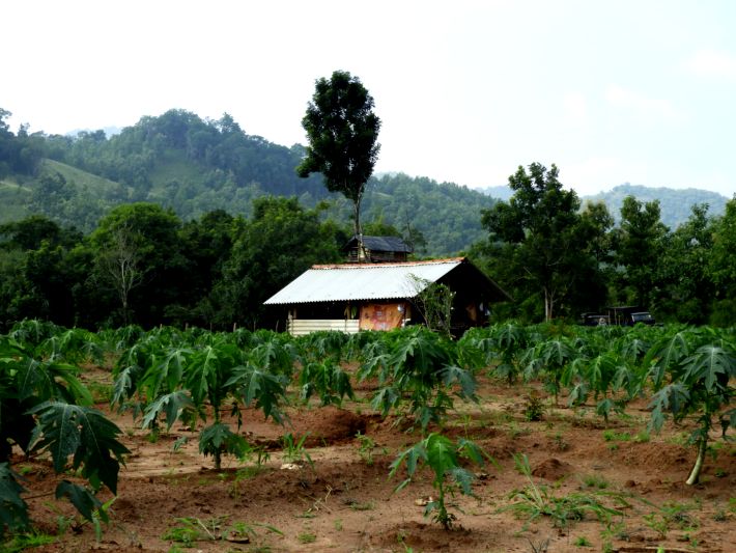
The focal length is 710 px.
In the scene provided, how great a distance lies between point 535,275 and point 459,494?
33.1 m

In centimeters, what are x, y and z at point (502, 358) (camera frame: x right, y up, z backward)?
(255, -156, -1349)

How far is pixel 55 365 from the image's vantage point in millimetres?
3387

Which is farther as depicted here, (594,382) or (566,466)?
(594,382)

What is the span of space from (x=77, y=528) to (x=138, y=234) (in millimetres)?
37792

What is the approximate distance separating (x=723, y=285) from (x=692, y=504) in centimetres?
3536

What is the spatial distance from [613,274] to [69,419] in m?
40.7

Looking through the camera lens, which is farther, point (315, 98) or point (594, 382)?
point (315, 98)

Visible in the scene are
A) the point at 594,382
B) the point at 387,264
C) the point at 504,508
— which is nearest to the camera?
the point at 504,508

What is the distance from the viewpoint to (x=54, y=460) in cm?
289

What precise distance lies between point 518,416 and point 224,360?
567 cm

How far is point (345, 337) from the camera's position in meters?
18.1

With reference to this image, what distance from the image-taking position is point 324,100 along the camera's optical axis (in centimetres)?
3556

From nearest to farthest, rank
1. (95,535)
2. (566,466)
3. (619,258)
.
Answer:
(95,535), (566,466), (619,258)

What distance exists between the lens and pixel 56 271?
3769 cm

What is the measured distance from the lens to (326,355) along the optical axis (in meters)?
18.4

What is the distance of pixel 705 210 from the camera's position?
41344mm

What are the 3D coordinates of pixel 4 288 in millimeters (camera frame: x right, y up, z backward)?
(-18151, -621, -35469)

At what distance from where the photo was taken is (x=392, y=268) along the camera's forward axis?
107 feet

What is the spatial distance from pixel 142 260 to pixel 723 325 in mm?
30815

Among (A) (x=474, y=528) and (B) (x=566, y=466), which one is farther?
(B) (x=566, y=466)

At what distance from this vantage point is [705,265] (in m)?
37.7

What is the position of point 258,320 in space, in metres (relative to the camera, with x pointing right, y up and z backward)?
(-6.05, -2.41, -39.25)
